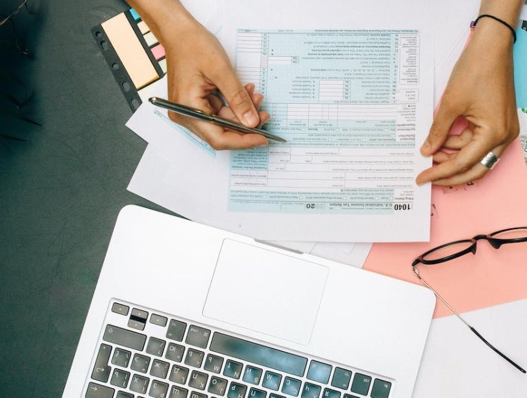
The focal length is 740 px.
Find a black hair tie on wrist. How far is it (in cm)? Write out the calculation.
Location: (494, 19)
Edge pixels: (476, 18), (515, 30)
Size in pixels = √((515 − 476)² + (30 − 18)²) = 41 px
Real size ≈ 4.1 cm
Depth = focal length × real size / size in pixels = 740 × 4.1 / 41 = 74.0 cm
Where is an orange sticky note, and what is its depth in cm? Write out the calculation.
Location: (130, 50)
Edge pixels: (111, 18), (148, 83)
Size in pixels = √((148 − 111)² + (83 − 18)²) = 75 px
Real size ≈ 7.7 cm
Depth = focal length × real size / size in pixels = 740 × 7.7 / 75 = 76.0 cm
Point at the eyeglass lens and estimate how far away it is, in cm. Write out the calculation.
Location: (448, 250)
Edge pixels: (422, 258), (472, 242)
Size in pixels = √((472 − 422)² + (258 − 242)²) = 52 px
Real size ≈ 5.3 cm
Depth = focal length × real size / size in pixels = 740 × 5.3 / 52 = 75.4 cm
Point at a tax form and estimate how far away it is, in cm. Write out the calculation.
Location: (330, 123)
Edge pixels: (306, 213), (355, 32)
Size in pixels = √((355 − 306)² + (213 − 32)²) = 188 px
Real size ≈ 18.8 cm
Depth = focal length × real size / size in pixels = 740 × 18.8 / 188 = 74.0 cm
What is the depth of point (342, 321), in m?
0.720
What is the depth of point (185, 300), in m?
0.725
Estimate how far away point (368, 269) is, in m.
0.741
